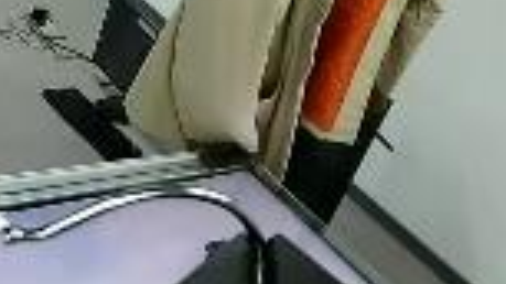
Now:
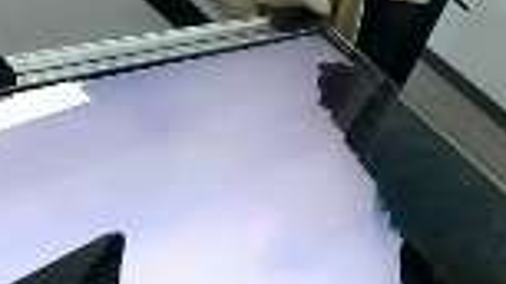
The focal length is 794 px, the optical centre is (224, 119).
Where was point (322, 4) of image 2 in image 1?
[252, 143]
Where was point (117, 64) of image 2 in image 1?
[42, 196]
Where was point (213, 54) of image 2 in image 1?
[141, 188]
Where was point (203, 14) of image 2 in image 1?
[132, 146]
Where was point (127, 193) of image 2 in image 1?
out of view
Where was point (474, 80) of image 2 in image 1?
[398, 220]
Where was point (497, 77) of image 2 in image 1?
[420, 217]
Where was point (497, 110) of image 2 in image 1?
[420, 250]
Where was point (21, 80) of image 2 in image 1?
out of view
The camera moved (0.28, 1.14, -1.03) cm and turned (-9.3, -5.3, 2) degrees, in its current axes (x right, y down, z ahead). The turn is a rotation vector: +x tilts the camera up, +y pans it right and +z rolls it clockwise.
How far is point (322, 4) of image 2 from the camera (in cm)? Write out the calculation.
In image 1: (252, 143)
Lens distortion: small
Without the rotation = (252, 143) rotated by (9.3, 5.3, -2) degrees = (325, 11)
Shift in y = 11 - 4 = 7 px, too small to triangulate
Depth by eye ≈ 133.7 cm
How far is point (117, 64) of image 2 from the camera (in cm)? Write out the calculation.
In image 1: (42, 196)
Lens distortion: small
Without the rotation = (42, 196) rotated by (9.3, 5.3, -2) degrees = (119, 71)
Shift in y = 71 - 64 = 7 px, too small to triangulate
Depth by eye ≈ 108.0 cm
